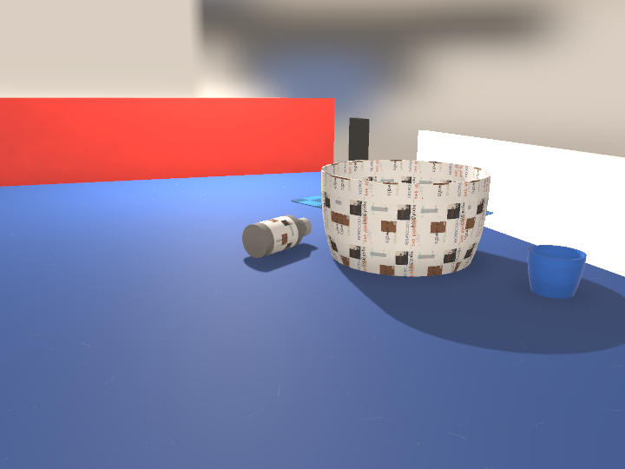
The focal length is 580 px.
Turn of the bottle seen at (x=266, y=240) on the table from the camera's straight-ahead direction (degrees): 37
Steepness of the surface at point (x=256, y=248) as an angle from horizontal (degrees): 90
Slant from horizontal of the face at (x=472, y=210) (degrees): 87
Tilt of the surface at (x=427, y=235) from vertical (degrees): 6
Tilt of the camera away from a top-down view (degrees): 76
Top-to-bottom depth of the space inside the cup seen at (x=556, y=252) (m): 0.049
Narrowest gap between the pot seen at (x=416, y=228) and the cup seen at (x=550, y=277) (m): 0.081
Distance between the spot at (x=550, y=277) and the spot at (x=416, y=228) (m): 0.175
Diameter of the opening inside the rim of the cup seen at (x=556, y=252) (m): 0.062
